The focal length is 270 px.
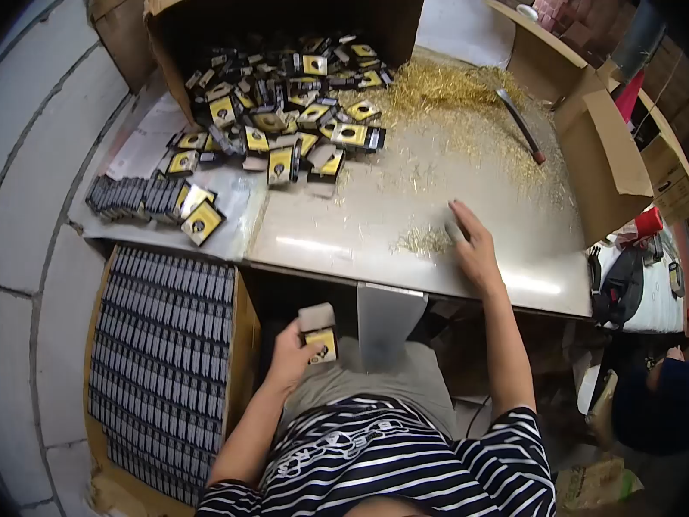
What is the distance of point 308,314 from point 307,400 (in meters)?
0.209

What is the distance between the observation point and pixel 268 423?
0.336 m

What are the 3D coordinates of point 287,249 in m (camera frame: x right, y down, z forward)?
(-0.094, -0.015, 0.433)

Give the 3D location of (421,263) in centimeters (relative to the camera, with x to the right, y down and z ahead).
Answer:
(12.7, 0.8, 42.5)

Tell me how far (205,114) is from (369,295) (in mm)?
538

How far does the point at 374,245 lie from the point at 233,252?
0.241 meters

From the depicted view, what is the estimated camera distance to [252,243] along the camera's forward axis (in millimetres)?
438

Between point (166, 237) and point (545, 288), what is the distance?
0.754 meters

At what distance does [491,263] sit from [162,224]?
0.604 m

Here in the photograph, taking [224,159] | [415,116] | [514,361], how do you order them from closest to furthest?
[514,361] < [224,159] < [415,116]

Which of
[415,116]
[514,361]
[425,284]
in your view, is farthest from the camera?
[415,116]

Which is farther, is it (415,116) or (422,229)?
(415,116)

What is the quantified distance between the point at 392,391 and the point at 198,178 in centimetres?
59.3

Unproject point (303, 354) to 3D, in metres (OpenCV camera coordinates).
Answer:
(-0.063, 0.147, 0.386)

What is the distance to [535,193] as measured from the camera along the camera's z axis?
47.4cm

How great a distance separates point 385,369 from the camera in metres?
0.539

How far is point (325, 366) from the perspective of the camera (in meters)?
0.547

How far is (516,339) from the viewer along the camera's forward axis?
0.323 meters

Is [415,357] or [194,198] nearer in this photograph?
[194,198]

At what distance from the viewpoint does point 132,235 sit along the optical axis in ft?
1.407

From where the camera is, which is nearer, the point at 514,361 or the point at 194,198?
the point at 514,361

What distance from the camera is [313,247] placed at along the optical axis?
0.435m

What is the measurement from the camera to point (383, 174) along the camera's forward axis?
0.477 metres
